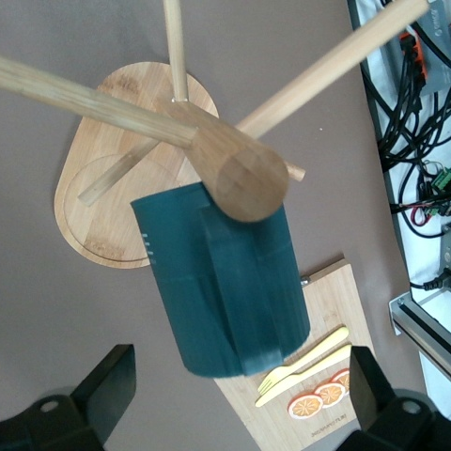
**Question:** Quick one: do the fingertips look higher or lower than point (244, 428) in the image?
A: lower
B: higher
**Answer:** B

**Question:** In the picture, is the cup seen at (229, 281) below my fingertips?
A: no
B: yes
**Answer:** A

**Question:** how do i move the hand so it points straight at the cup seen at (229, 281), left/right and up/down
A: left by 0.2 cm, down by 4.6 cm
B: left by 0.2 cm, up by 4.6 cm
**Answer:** B

